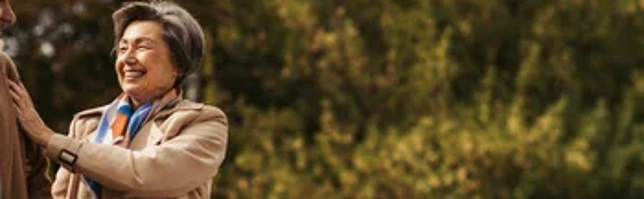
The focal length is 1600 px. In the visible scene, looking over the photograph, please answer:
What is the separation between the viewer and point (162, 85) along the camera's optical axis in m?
4.41

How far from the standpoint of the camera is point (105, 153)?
4136 mm

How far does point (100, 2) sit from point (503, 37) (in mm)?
5435

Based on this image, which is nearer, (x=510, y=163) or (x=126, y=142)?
(x=126, y=142)

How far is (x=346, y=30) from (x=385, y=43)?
136cm

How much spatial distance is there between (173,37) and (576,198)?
1584 centimetres

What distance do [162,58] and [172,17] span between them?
0.12 metres

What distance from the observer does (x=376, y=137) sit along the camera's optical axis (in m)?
19.1

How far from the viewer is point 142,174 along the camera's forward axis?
4.16 m

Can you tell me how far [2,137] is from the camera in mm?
3866

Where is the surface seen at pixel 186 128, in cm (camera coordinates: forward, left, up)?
(439, 37, -8)

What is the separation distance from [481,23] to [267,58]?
10.1ft

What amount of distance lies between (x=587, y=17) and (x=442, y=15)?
6.37ft

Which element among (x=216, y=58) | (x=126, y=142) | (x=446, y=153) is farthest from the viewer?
(x=216, y=58)

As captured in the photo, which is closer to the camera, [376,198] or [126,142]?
[126,142]

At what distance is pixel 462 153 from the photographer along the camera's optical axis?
730 inches

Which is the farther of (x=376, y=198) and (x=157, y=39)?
(x=376, y=198)

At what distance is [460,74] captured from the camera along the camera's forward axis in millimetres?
21238

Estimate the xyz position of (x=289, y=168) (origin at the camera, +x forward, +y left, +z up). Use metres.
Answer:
(19.35, 0.39, -0.84)

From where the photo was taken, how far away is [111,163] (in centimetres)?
413

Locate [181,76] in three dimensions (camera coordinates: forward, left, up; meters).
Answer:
(4.48, 0.40, 0.06)

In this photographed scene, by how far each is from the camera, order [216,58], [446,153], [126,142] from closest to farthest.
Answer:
[126,142]
[446,153]
[216,58]

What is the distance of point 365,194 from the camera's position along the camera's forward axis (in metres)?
18.5
